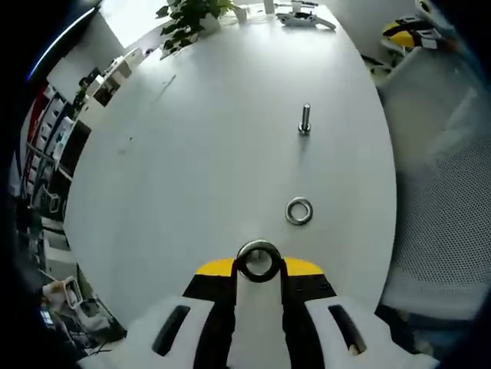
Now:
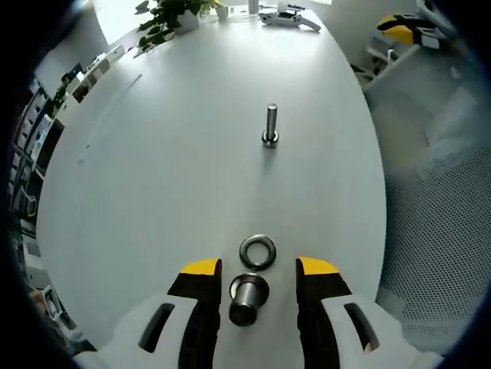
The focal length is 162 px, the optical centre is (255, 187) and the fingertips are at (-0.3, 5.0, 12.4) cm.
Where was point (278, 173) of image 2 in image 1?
[311, 159]
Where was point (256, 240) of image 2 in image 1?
[298, 201]
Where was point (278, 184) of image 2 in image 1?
[311, 168]
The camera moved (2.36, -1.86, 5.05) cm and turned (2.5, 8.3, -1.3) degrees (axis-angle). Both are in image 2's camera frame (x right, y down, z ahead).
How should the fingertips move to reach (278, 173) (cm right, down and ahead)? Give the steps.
Match in image 1: (311, 159)
Lens distortion: small
Without the rotation = (311, 159) rotated by (-2.5, -8.3, 1.3) degrees = (286, 168)
Disparity in x = 286 − 278 = 8 px, too small to triangulate
Depth by eye ≈ 17.8 cm
Right of the camera = (x − centre x) × depth ÷ focal length = (278 − 255) × 17.8 ÷ 162 = 2.5 cm
Down from the camera = (y − centre y) × depth ÷ focal length = (173 − 187) × 17.8 ÷ 162 = -1.5 cm
From the fingertips = (right, down, depth) − fingertips = (2.5, -1.5, 17.8) − (-0.3, 5.0, 12.4) = (2.8, -6.5, 5.4) cm
If I closed now, would that point be between the fingertips? no
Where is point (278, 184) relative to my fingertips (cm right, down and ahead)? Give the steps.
Match in image 1: (311, 168)
Lens distortion: small
Without the rotation = (311, 168) rotated by (-2.5, -8.3, 1.3) degrees = (286, 177)
Disparity in x = 286 − 278 = 8 px, too small to triangulate
Depth by eye ≈ 17.4 cm
Right of the camera = (x − centre x) × depth ÷ focal length = (278 − 255) × 17.4 ÷ 162 = 2.5 cm
Down from the camera = (y − centre y) × depth ÷ focal length = (184 − 187) × 17.4 ÷ 162 = -0.3 cm
From the fingertips = (right, down, depth) − fingertips = (2.5, -0.3, 17.4) − (-0.3, 5.0, 12.4) = (2.8, -5.3, 5.0) cm
If I closed now, would that point be between the fingertips? no
